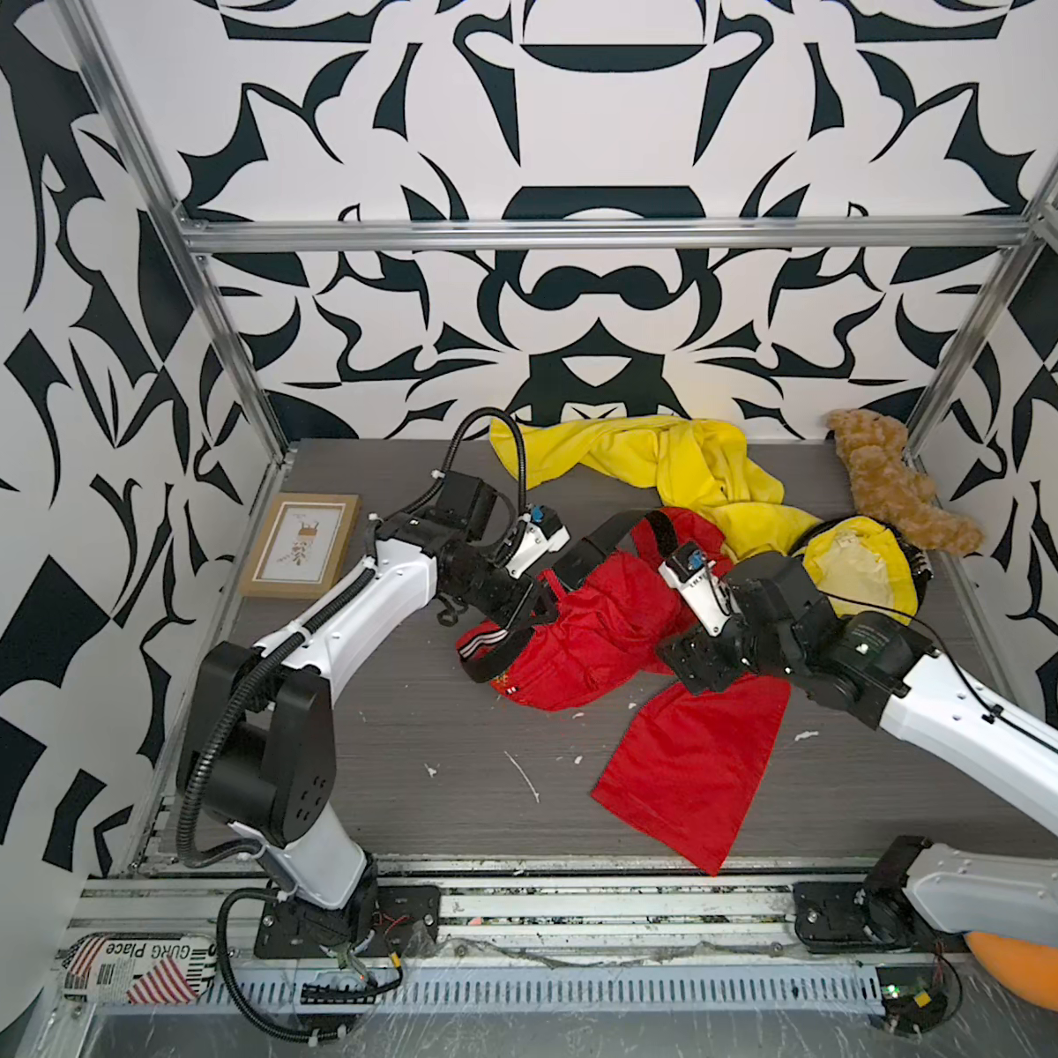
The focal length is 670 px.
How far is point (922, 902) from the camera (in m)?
0.627
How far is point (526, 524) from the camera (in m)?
0.769
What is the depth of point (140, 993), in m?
0.692
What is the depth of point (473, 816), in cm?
83.8
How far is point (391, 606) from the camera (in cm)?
56.8
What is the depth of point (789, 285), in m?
1.040
